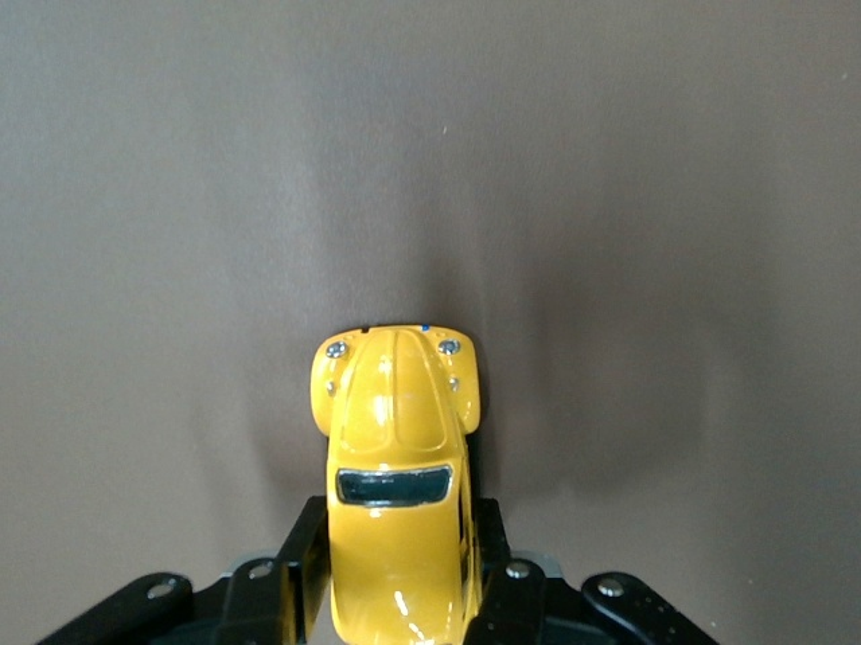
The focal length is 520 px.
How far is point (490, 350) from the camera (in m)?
0.16
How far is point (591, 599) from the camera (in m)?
0.10
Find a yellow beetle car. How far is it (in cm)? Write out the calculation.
Pixel: (396, 406)
Opposite edges: (328, 485), (469, 484)
Size in pixels = sqrt((469 - 328)^2 + (485 - 484)^2) = 141 px
Real size ≈ 3.7 cm
Distance = focal length * real size / size in pixels = 520 * 3.7 / 141 = 13.6 cm
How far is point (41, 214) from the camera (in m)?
0.15
